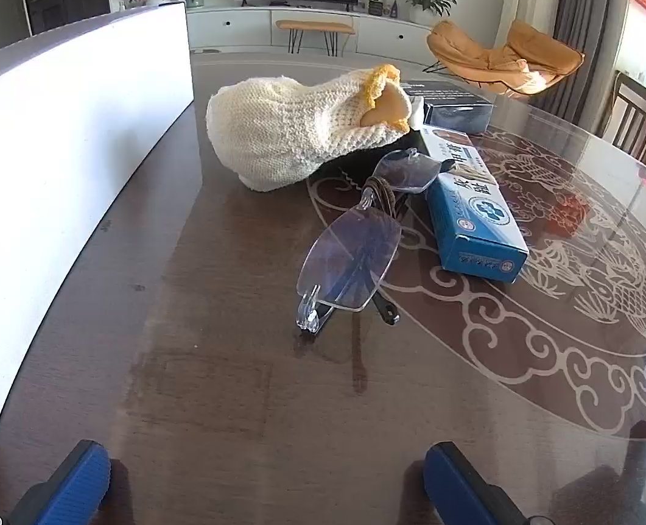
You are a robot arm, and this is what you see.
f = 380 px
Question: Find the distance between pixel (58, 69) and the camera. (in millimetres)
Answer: 120 mm

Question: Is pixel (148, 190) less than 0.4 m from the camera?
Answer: Yes

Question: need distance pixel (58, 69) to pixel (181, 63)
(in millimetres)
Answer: 178 mm

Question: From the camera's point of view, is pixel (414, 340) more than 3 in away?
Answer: Yes

